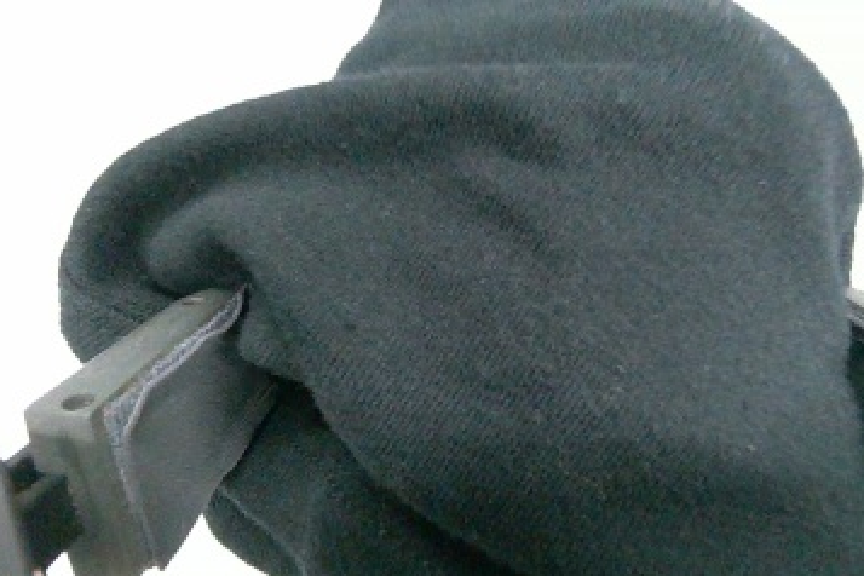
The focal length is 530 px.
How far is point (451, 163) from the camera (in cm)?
7.1
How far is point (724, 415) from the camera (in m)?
0.061
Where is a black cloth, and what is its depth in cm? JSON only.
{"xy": [543, 315], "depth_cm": 6.3}
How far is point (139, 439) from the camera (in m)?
0.064
